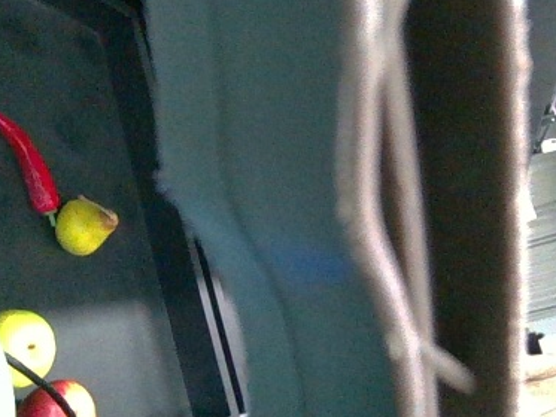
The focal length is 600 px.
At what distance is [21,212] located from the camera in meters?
0.704

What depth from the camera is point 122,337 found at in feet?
2.640

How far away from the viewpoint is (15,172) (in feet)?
2.351

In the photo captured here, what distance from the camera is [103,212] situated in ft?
2.458

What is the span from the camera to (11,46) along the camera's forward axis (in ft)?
2.558

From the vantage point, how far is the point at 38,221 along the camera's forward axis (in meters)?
0.725

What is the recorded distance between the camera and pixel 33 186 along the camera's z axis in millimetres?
718
